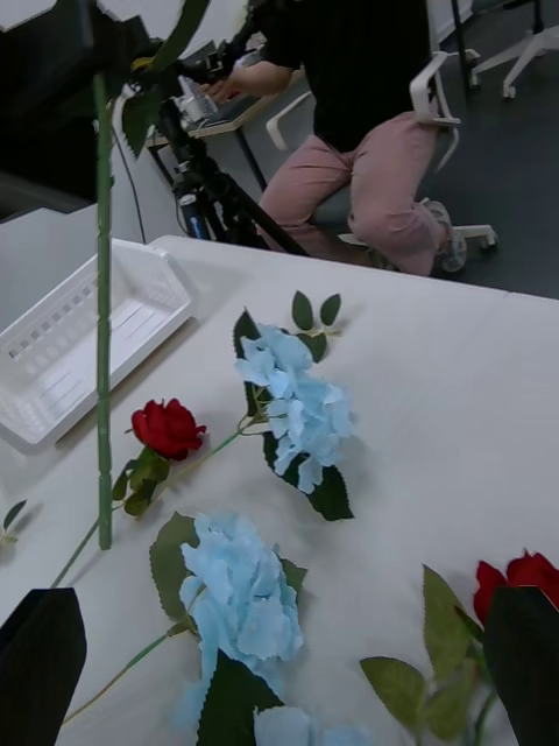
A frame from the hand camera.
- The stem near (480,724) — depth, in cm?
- Approx. 27.7 cm.
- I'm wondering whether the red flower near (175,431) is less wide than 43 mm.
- Nope.
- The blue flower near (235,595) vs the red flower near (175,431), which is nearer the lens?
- The blue flower.
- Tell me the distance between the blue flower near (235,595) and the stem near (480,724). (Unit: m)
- Approx. 0.170 m.
